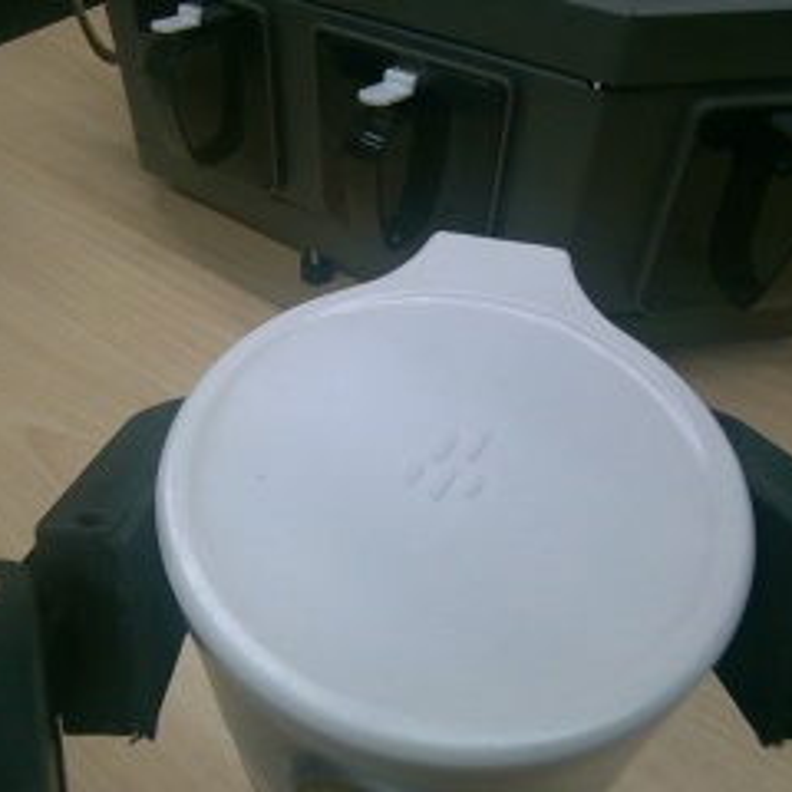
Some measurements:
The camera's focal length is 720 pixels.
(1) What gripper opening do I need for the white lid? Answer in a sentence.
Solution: The breadth of the white lid is about 59 mm.
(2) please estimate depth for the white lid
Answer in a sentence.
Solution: The distance from the camera to the white lid is 74 mm.
